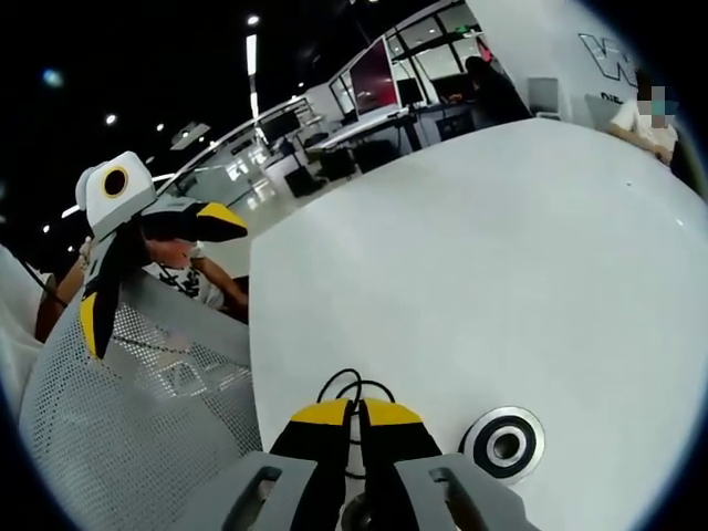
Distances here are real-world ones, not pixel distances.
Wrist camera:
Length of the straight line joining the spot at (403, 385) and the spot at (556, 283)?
6 inches
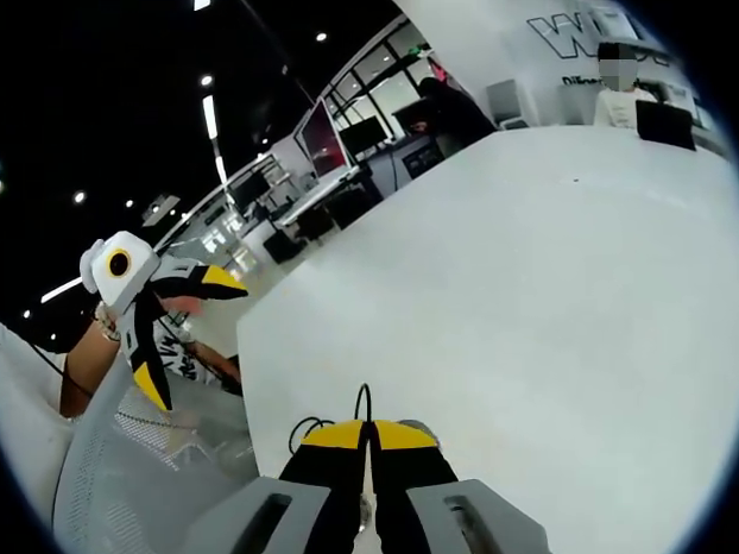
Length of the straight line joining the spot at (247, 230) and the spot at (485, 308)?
154 inches
